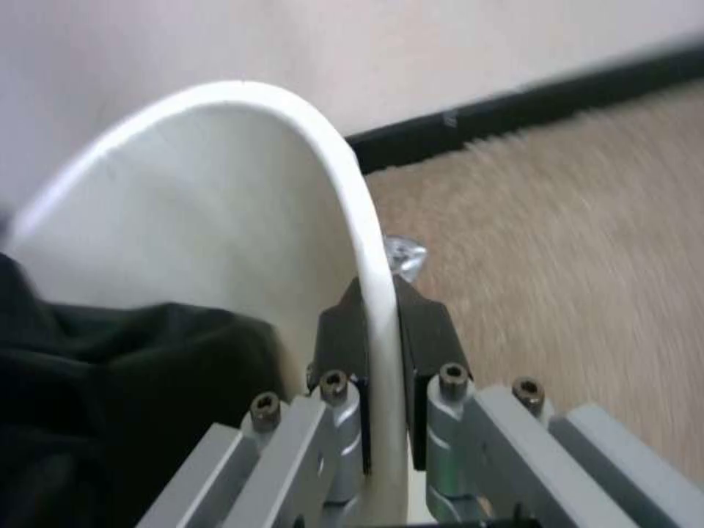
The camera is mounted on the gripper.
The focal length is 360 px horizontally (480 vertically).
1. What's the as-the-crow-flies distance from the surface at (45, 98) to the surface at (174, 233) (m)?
The distance is about 0.374 m.
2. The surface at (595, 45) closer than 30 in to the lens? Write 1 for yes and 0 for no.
1
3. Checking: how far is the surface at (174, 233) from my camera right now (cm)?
Roughly 20.6 cm.
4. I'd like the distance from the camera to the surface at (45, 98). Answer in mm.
Roughly 428 mm from the viewpoint.
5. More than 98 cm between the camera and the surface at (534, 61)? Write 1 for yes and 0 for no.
0
